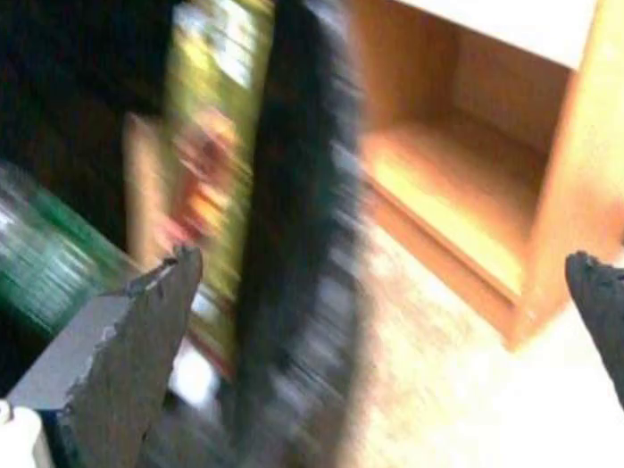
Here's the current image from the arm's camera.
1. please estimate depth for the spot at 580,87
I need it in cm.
39.1 cm.
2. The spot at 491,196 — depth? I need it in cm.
65.3 cm.
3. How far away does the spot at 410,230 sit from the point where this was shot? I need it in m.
0.659 m.
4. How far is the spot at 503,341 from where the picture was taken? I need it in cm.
54.6 cm.
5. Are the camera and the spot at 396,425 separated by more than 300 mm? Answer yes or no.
Yes.
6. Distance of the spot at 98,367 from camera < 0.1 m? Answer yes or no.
Yes.
